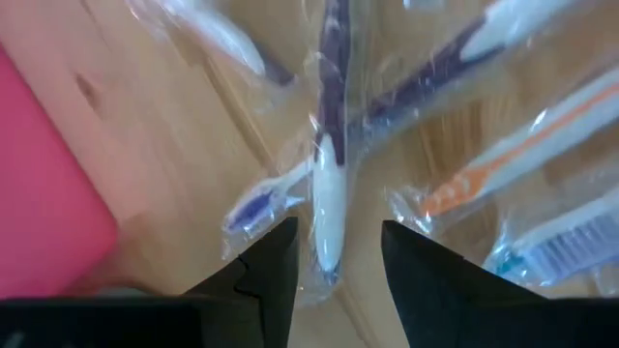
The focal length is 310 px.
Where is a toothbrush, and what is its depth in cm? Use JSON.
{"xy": [564, 126], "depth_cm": 10.0}
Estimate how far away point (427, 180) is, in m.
0.121
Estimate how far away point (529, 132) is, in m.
0.104
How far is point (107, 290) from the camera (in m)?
0.203
